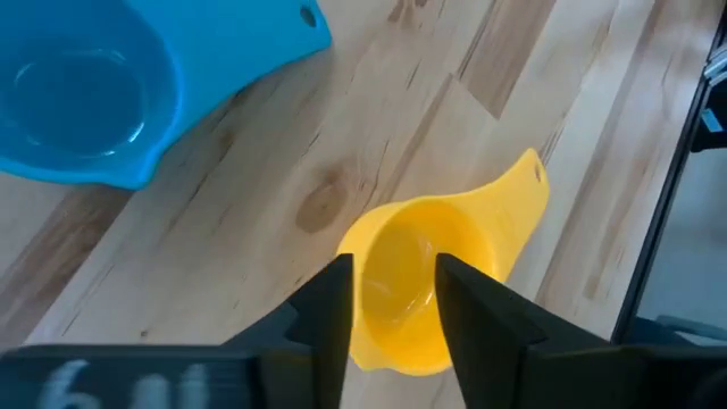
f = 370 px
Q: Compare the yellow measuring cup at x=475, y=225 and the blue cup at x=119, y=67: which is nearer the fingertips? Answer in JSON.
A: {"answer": "yellow measuring cup"}
